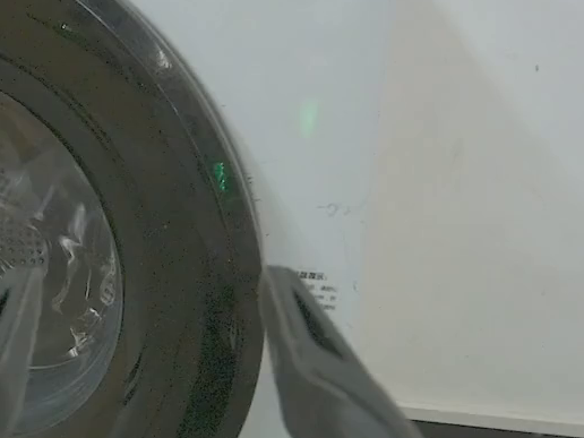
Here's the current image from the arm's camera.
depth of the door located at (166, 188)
13.0 in
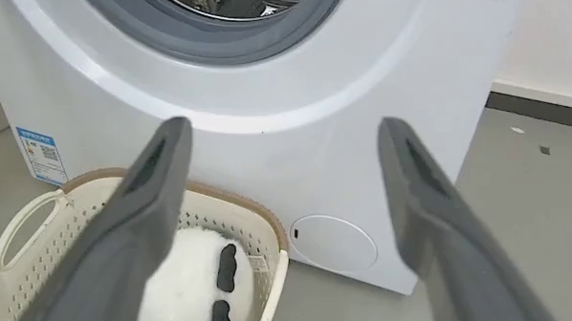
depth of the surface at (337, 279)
27.3 in
